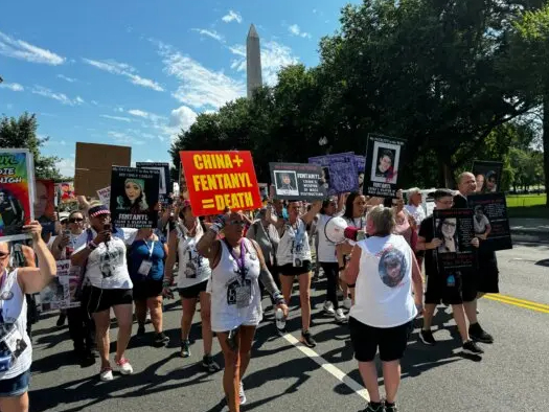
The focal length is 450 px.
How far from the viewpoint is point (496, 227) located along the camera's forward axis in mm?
5934

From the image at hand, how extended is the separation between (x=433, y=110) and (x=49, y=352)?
24200 mm

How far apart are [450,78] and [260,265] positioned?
24.7 m

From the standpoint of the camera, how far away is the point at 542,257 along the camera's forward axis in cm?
1120

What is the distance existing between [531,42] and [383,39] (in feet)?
31.8

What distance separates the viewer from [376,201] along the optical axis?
21.0ft

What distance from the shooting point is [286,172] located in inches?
257

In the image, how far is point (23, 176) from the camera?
11.7 ft

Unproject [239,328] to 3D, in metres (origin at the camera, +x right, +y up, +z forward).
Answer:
(-0.29, -1.05, 3.87)

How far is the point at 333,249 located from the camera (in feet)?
21.9

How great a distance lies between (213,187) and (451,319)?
4172mm

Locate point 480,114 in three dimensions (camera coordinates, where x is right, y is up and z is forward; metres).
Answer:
(11.58, 5.14, 25.16)

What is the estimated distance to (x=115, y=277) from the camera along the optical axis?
5111mm

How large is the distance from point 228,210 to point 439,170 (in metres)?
32.6

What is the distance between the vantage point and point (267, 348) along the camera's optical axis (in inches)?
225

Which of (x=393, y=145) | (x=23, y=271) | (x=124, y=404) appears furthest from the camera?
(x=393, y=145)

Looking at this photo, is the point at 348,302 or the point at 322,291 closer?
the point at 348,302

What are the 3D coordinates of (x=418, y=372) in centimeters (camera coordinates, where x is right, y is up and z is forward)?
(150, -173, 464)

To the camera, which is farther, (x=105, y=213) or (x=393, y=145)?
(x=393, y=145)

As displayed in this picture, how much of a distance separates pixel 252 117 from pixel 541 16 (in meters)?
34.2

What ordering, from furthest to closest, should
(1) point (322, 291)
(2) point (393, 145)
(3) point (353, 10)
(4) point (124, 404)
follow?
(3) point (353, 10) > (1) point (322, 291) > (2) point (393, 145) > (4) point (124, 404)

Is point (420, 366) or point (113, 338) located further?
point (113, 338)

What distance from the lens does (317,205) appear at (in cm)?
622
